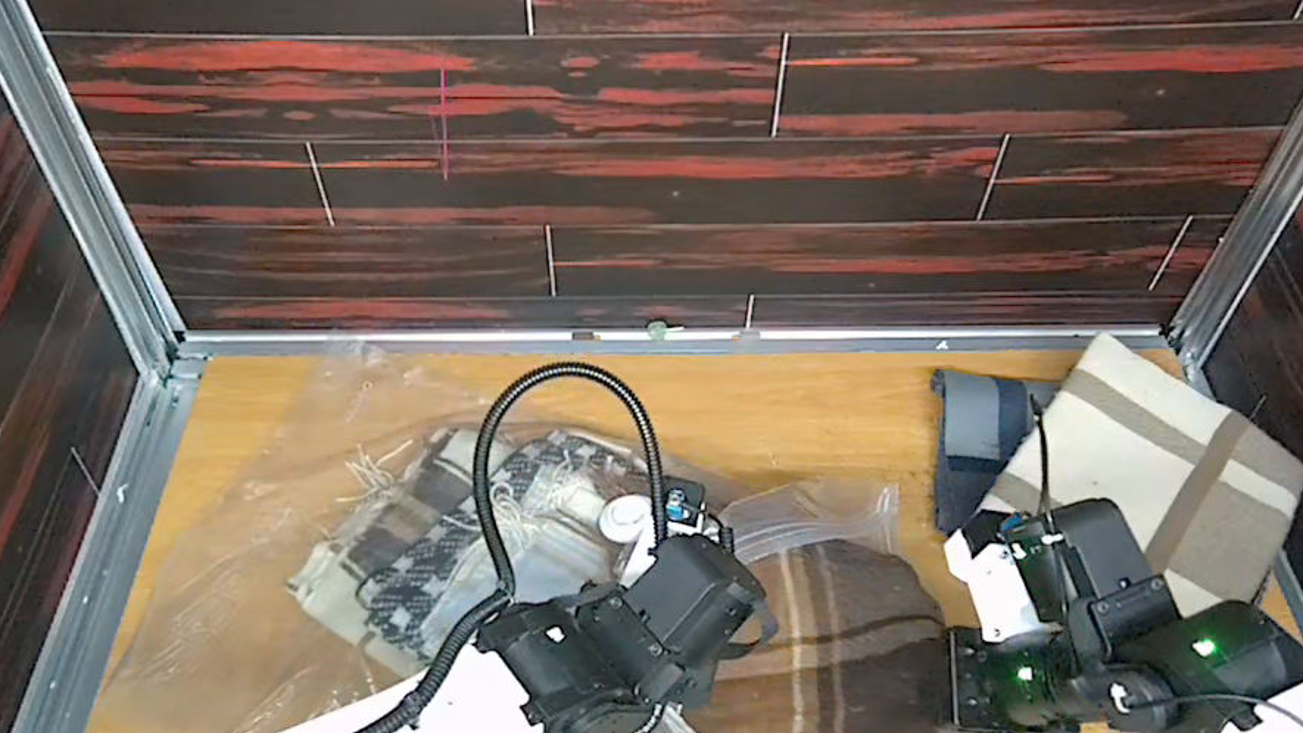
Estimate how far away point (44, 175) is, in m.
1.03
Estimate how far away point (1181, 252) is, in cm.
116.7
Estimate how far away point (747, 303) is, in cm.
122.7
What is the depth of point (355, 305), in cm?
122.6
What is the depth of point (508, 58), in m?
0.97
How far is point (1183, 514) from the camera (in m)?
1.00
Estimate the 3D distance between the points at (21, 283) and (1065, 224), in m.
1.04
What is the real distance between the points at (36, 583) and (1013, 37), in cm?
103.0
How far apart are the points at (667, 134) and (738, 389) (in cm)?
29.9
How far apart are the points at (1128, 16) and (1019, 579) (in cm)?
58.5
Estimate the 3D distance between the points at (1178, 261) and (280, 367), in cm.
100.3
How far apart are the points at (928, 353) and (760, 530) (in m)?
0.49
